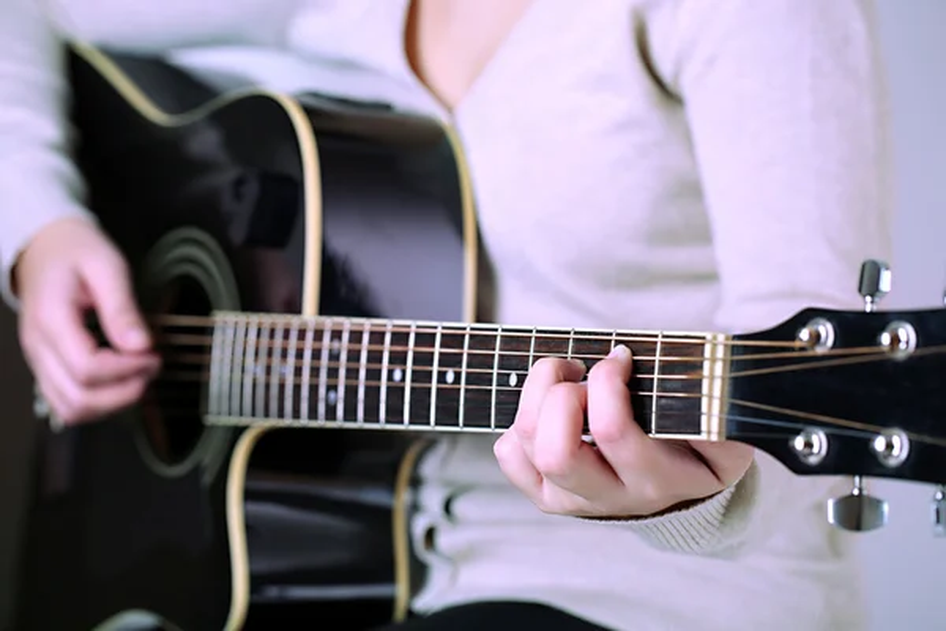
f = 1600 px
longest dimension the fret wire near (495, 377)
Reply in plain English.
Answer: I make the fret wire near (495, 377) about 4.5 cm.
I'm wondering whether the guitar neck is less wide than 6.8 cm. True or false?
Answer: true
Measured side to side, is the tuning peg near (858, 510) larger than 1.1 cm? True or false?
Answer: true
